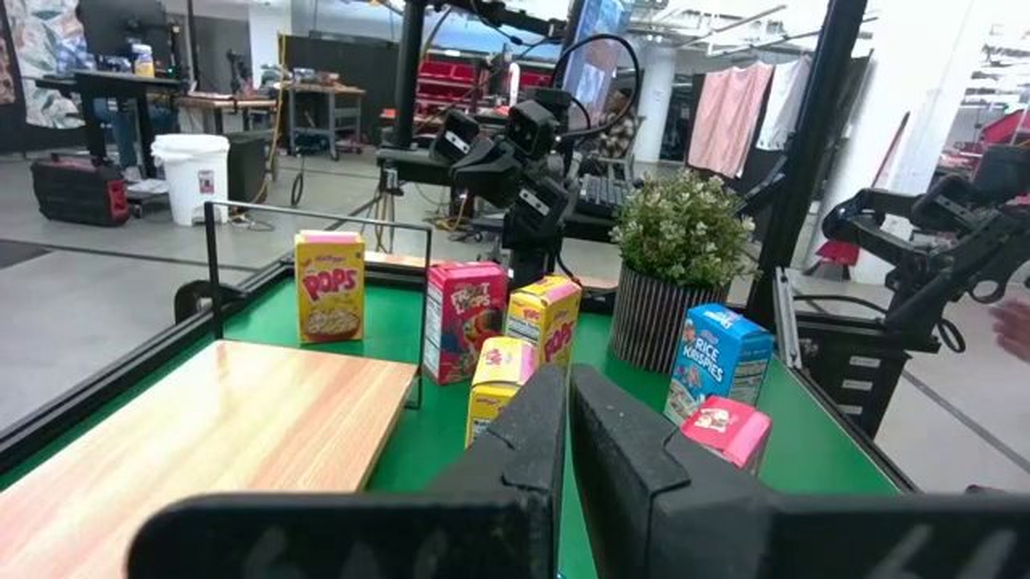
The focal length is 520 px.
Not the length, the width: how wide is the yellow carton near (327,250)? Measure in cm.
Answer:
Around 7.1 cm.
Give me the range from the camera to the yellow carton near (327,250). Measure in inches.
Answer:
Around 22.6 in.
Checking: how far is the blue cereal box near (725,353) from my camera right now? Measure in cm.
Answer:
Around 46.0 cm.
